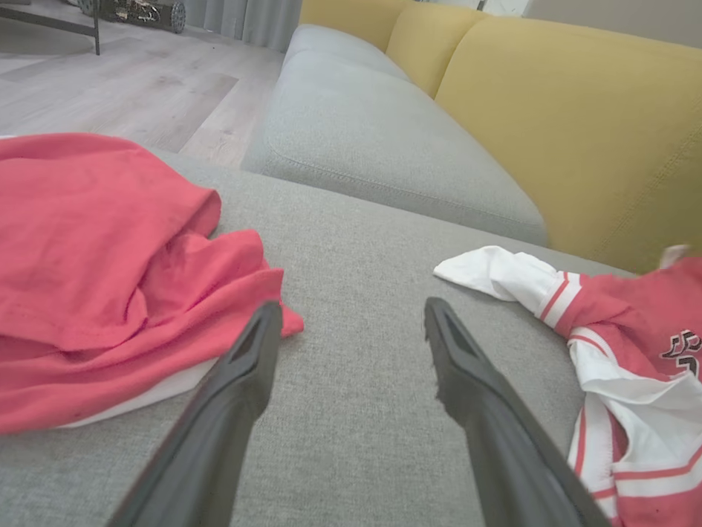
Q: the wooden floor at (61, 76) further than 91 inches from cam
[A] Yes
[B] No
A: B
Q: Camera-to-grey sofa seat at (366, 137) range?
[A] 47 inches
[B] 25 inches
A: B
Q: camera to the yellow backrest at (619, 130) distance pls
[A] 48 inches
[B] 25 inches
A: B
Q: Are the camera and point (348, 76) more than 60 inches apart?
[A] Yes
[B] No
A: B
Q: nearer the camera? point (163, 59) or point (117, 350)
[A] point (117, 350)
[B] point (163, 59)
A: A
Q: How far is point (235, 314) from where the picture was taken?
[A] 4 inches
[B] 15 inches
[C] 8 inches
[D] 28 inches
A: C
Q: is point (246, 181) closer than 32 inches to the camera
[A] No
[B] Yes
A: B
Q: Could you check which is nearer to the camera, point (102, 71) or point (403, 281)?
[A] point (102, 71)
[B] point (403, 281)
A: B
